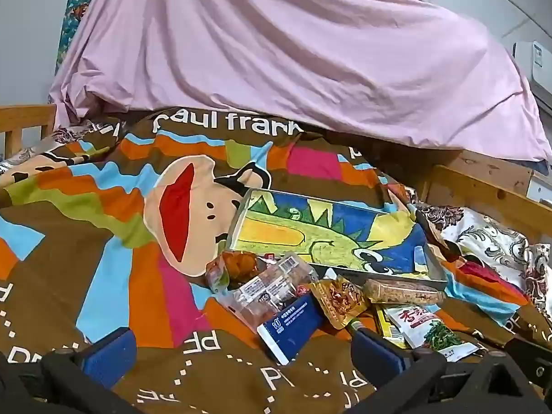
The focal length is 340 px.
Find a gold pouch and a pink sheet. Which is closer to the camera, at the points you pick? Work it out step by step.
Gold pouch: pixel (340, 300), depth ≈ 38.3 cm
Pink sheet: pixel (287, 47), depth ≈ 81.2 cm
Depths: 38.3 < 81.2
Closer: gold pouch
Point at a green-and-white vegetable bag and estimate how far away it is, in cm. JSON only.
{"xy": [435, 331], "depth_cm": 32.5}
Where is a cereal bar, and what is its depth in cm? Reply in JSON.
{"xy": [401, 291], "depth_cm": 38.4}
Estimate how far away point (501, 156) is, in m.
0.73
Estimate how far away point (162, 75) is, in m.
0.87
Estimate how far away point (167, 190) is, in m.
0.58
